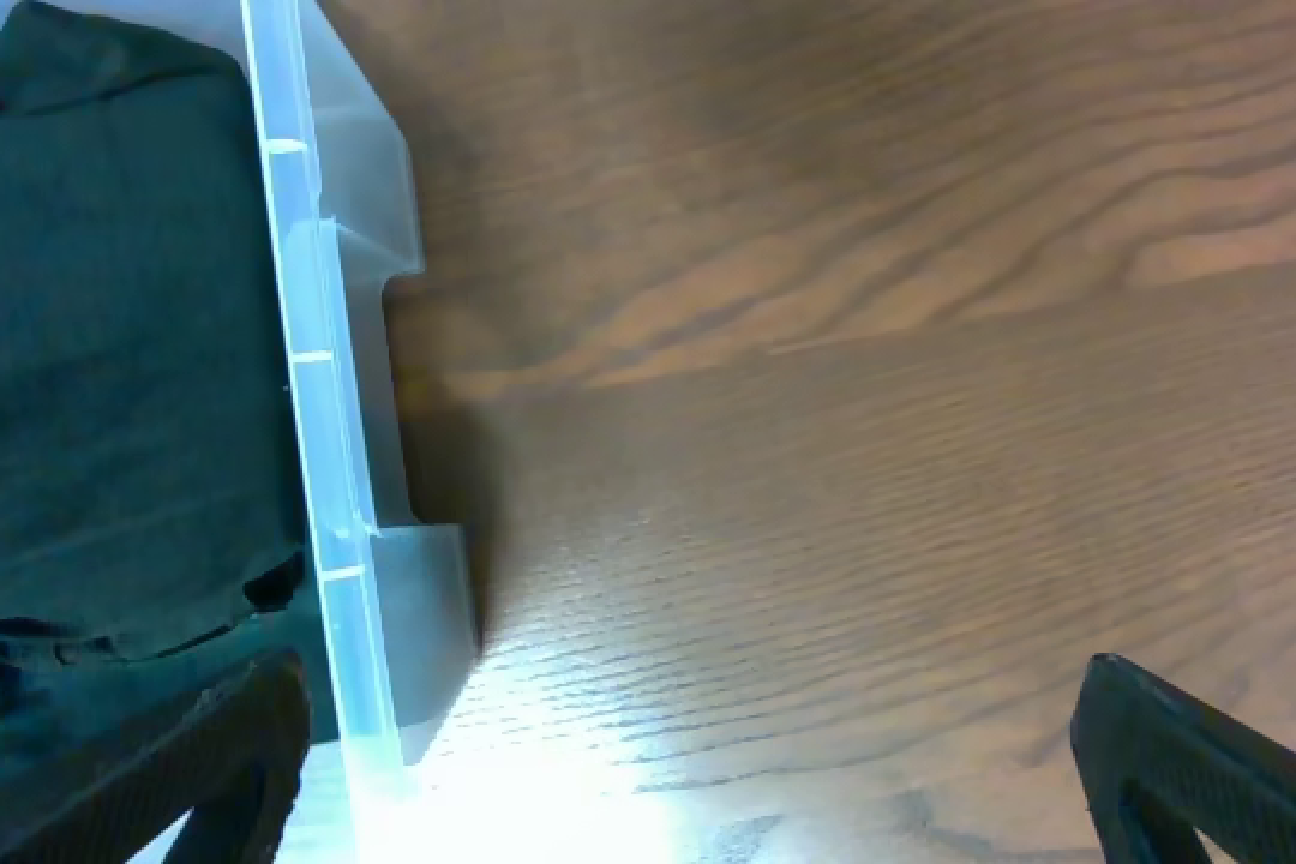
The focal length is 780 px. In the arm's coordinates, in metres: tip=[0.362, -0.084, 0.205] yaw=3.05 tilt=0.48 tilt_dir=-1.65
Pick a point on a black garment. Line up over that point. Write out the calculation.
Black garment: pixel (116, 481)
Going straight down, the gripper lands at: (695, 546)
Error right in the picture ~ -0.177 m
Error up in the picture ~ 0.026 m
Picture right, in the arm's axes = (cos(yaw), sin(yaw)) = (cos(3.05), sin(3.05)) = (-0.996, 0.091)
Picture up, in the arm's axes = (-sin(yaw), cos(yaw)) = (-0.091, -0.996)
Move = error right * picture right + error up * picture up = -0.177 * (-0.996, 0.091) + 0.026 * (-0.091, -0.996) = (0.174, -0.042) m
Goal = tip + move = (0.362, -0.084) + (0.174, -0.042) = (0.536, -0.126) m
Distance to move = sqrt(0.174**2 + (-0.042)**2) = 0.179 m
Lined up before moving (within 0.02 m)? 0.179 >= 0.02, so no
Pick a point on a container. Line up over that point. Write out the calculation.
Container: pixel (342, 226)
Going straight down, the gripper lands at: (695, 546)
Error right in the picture ~ -0.093 m
Error up in the picture ~ 0.094 m
Picture right, in the arm's axes = (cos(yaw), sin(yaw)) = (cos(3.05), sin(3.05)) = (-0.996, 0.091)
Picture up, in the arm's axes = (-sin(yaw), cos(yaw)) = (-0.091, -0.996)
Move = error right * picture right + error up * picture up = -0.093 * (-0.996, 0.091) + 0.094 * (-0.091, -0.996) = (0.084, -0.102) m
Goal = tip + move = (0.362, -0.084) + (0.084, -0.102) = (0.446, -0.186) m
Distance to move = sqrt(0.084**2 + (-0.102)**2) = 0.132 m
Lined up before moving (within 0.02 m)? 0.132 >= 0.02, so no
